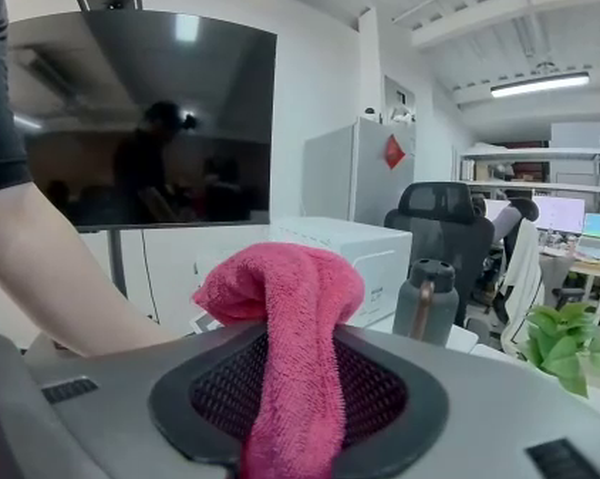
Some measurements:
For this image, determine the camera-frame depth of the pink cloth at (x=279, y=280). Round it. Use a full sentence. From the lens, the pink cloth at (x=279, y=280) is about 4 inches away.
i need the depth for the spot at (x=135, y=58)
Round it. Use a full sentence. From the lens, the spot at (x=135, y=58) is about 16 inches away.
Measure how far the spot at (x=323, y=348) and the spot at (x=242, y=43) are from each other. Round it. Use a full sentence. The spot at (x=323, y=348) and the spot at (x=242, y=43) are 34 inches apart.
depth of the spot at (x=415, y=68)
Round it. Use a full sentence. In camera coordinates, the spot at (x=415, y=68) has a depth of 62 inches.
